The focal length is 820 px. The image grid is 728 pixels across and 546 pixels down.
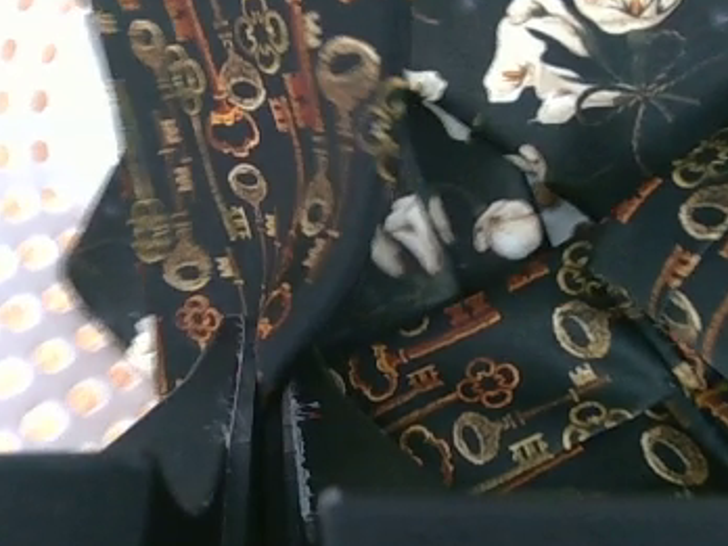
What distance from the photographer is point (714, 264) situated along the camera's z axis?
13.8cm

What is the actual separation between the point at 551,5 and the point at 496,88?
0.017 m

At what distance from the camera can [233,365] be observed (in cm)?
11.4

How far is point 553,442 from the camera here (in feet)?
0.493

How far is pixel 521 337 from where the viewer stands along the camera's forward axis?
0.503ft

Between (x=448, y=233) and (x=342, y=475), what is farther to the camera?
(x=448, y=233)

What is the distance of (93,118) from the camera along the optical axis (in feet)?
0.653

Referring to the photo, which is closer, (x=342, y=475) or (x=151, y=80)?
(x=342, y=475)

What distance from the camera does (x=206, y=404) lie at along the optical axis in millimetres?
99

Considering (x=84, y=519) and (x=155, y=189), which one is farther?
(x=155, y=189)

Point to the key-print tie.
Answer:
(235, 53)

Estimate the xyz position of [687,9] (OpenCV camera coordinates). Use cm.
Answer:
(5.5, -4.6, 14.5)

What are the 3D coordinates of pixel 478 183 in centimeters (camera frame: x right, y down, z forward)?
(2.1, -1.7, 15.8)

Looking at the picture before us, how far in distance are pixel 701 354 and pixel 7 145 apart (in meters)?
0.171

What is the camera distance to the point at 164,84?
5.54 inches

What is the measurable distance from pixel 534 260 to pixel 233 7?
72 millimetres

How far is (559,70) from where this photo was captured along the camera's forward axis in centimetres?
14.9
